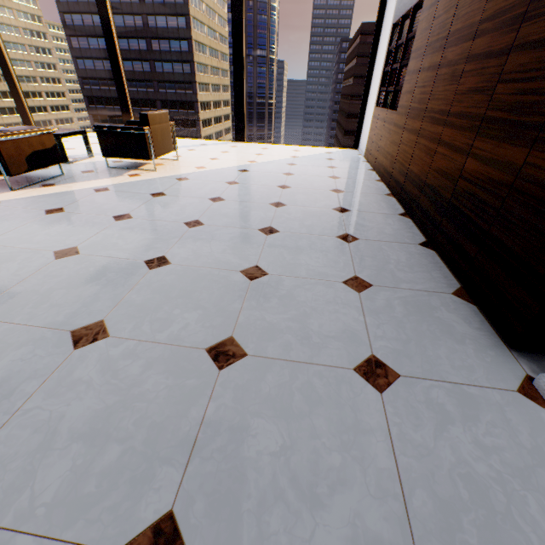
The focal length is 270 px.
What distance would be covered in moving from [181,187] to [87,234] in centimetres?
154

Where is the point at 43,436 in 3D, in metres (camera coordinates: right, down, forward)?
(-0.87, 0.62, 1.03)

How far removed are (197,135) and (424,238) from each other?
6937cm

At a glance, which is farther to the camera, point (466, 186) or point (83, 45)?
point (83, 45)

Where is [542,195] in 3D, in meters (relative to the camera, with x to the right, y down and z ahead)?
(1.35, -0.39, 1.37)

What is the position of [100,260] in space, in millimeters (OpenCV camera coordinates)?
(-1316, -94, 2080)

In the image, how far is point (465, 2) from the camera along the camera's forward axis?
7.61ft

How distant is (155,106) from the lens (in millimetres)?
59781

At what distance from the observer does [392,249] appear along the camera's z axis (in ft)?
7.93

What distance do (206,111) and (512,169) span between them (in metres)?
73.7

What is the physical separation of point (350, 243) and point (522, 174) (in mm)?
1209

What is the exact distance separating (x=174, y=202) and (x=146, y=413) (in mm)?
2581

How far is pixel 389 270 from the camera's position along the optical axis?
212 cm

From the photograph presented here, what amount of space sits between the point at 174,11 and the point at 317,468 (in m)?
72.4

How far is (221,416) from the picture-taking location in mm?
1119

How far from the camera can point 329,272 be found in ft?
6.77

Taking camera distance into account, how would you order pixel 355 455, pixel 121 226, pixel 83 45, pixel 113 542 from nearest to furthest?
pixel 113 542 → pixel 355 455 → pixel 121 226 → pixel 83 45

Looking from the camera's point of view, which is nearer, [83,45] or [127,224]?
[127,224]

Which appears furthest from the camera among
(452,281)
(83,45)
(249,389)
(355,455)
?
(83,45)

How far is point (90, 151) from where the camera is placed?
493cm

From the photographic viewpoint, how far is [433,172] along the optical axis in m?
2.59

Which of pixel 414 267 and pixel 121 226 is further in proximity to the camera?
pixel 121 226

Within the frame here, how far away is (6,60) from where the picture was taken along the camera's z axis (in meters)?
6.77
